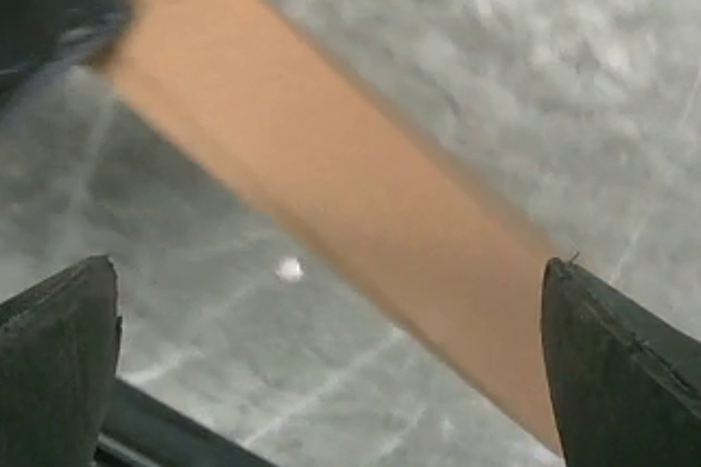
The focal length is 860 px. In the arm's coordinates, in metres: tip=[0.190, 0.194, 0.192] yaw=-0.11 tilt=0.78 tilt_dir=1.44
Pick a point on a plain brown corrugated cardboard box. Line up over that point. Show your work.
Plain brown corrugated cardboard box: pixel (221, 75)
Going straight down, the gripper lands at: (333, 227)
Gap right in the picture ≈ -0.027 m
Gap up in the picture ≈ 0.036 m
Picture right, in the arm's axes = (cos(yaw), sin(yaw)) = (cos(-0.11), sin(-0.11)) = (0.994, -0.110)
Picture up, in the arm's axes = (-sin(yaw), cos(yaw)) = (0.110, 0.994)
Move = gap right × picture right + gap up × picture up = -0.027 × (0.994, -0.110) + 0.036 × (0.110, 0.994) = (-0.023, 0.039) m
Goal = tip + move = (0.190, 0.194) + (-0.023, 0.039) = (0.167, 0.233) m
Distance to move = √((-0.023)² + 0.039²) = 0.045 m
Lined up to begin with (within 0.02 m)? 0.045 ≥ 0.02, so no
